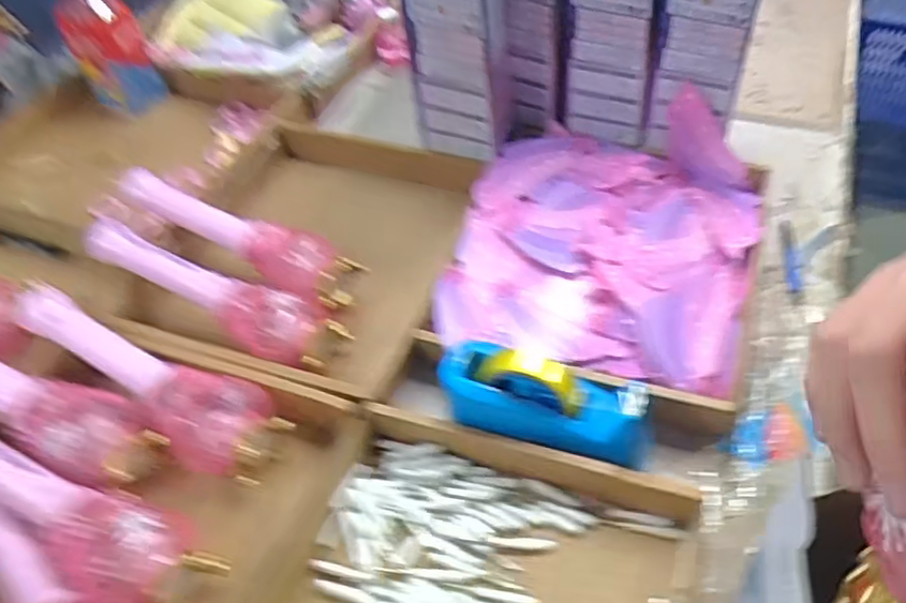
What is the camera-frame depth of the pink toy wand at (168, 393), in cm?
73.5
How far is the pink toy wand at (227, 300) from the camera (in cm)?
79.2
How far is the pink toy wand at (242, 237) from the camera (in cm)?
84.5
